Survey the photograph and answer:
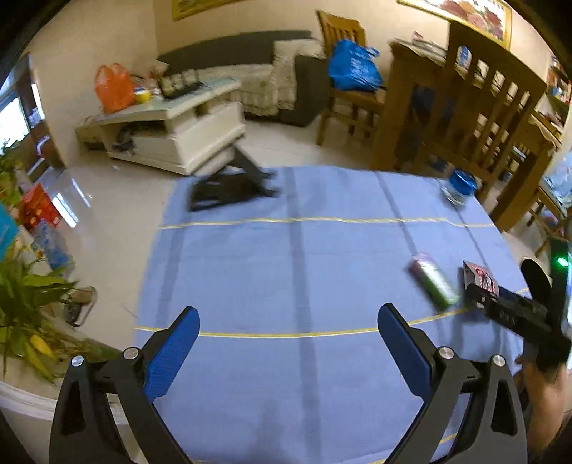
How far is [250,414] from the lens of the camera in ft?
0.530

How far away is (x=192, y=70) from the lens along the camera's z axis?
175.1 cm

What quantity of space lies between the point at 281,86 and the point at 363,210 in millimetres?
1436

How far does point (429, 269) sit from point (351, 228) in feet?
0.401

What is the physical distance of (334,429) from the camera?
0.152 m

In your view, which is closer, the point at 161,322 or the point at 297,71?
the point at 161,322

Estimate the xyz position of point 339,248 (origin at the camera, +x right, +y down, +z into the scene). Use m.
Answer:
(0.066, 0.004, 0.276)

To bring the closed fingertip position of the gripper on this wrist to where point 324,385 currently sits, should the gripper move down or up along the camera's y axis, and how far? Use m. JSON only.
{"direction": "down", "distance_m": 0.100}

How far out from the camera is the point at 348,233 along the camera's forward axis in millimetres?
291

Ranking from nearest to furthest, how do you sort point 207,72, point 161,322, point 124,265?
point 161,322 → point 124,265 → point 207,72

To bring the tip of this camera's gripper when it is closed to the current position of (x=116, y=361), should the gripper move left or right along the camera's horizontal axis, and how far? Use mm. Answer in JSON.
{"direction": "left", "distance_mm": 63}

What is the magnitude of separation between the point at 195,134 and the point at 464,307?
1307 mm

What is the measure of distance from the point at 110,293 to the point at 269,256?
87.6cm

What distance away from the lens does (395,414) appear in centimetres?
15.4

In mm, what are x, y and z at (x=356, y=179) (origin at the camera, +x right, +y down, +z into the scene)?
(123, -118, 363)

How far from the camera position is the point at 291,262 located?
0.264 meters

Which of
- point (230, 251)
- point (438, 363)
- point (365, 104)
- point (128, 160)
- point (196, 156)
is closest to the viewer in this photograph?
point (438, 363)

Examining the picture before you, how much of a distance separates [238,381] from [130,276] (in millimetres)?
841

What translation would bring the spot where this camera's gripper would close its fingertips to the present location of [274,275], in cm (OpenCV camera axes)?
(-1.5, 0.0, 12.3)

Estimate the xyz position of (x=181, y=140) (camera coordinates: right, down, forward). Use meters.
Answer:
(-0.557, -0.556, 0.955)

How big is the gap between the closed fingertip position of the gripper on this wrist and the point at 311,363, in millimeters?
106

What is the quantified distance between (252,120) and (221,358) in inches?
71.67

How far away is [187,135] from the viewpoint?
0.982 metres

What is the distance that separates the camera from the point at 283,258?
26.7cm

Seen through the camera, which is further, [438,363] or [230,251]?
[230,251]

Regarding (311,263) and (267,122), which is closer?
(311,263)

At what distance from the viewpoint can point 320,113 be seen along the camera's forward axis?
1.627 meters
